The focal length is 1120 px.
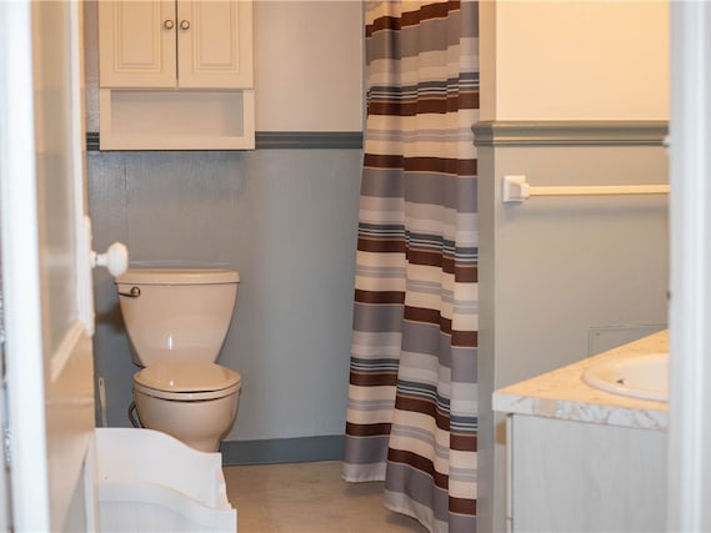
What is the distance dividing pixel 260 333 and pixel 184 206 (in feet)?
1.84

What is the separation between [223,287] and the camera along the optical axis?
391cm

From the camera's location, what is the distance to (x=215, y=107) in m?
4.09

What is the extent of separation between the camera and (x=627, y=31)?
3001 mm

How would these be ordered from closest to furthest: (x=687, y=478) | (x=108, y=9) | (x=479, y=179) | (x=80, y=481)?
(x=687, y=478), (x=80, y=481), (x=479, y=179), (x=108, y=9)

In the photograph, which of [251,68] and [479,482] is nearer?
[479,482]

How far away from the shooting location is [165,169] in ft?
13.5

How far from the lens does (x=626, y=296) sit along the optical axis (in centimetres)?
307

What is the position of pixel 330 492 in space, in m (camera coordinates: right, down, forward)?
(-0.09, 0.80, 3.93)

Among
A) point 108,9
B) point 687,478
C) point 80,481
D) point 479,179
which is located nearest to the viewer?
point 687,478

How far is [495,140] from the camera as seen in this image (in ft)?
9.50

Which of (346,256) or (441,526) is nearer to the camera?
(441,526)

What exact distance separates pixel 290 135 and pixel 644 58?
154 centimetres

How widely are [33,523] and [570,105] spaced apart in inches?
87.1

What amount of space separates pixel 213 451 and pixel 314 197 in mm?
1073

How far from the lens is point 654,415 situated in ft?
5.19

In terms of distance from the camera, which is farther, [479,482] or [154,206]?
[154,206]

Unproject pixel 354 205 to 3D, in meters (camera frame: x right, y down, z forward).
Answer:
(0.00, -0.23, 4.27)

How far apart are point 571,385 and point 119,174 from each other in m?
2.64

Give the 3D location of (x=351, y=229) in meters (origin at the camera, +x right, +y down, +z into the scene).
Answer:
(-0.01, -0.14, 4.28)

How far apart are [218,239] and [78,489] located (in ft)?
9.21

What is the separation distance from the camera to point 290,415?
170 inches

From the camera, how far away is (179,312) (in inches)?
152
